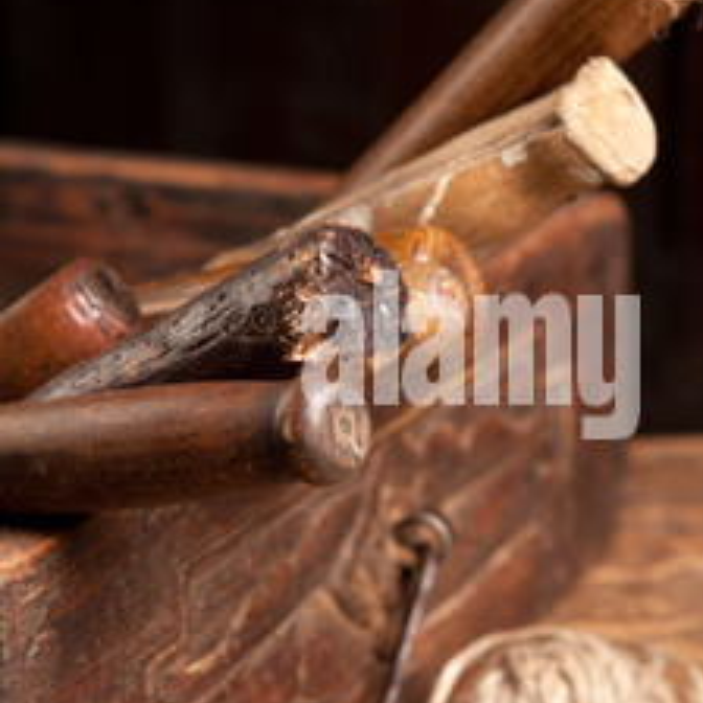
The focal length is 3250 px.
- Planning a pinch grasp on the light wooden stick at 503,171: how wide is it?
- 36 mm
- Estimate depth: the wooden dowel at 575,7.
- 1031 mm
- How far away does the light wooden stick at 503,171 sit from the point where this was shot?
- 1005 mm
